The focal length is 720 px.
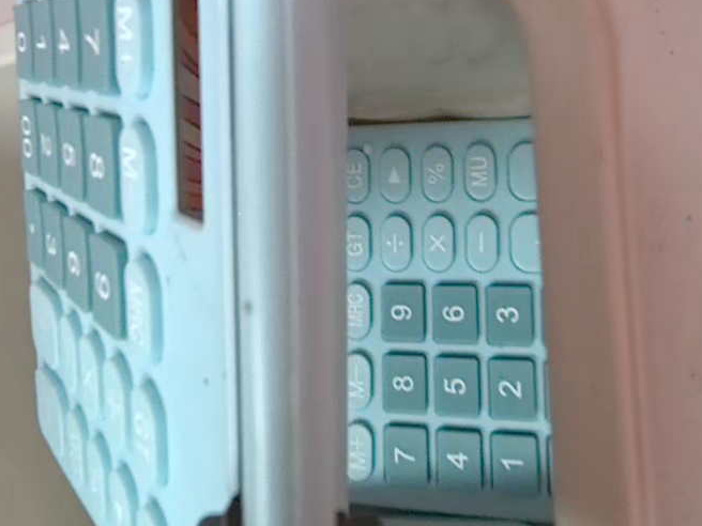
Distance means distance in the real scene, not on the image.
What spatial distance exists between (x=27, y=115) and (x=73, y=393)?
72 mm

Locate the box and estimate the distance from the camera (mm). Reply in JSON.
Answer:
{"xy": [589, 229], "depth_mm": 114}

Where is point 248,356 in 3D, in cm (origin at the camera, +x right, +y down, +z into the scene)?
(-1.2, 0.9, 8.4)

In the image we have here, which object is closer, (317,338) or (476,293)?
(317,338)

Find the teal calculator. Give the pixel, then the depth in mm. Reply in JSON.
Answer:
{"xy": [444, 307], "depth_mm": 235}

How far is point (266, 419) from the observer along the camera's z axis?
8.3cm

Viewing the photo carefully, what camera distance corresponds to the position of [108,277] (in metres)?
0.132

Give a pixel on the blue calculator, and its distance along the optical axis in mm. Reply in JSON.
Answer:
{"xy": [277, 229], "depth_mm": 81}

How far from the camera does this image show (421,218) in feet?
0.770

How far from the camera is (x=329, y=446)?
0.086 m

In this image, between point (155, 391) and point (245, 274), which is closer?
point (245, 274)

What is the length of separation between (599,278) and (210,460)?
0.063 m

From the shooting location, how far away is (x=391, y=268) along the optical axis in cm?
24.0

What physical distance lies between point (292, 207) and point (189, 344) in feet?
0.106

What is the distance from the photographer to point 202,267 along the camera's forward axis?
9.8 cm

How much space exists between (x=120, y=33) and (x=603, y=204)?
0.085m

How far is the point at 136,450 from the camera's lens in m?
0.124

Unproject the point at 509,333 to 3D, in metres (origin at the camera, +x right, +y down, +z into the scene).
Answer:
(0.047, 0.018, 0.226)

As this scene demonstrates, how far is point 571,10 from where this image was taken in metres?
0.112
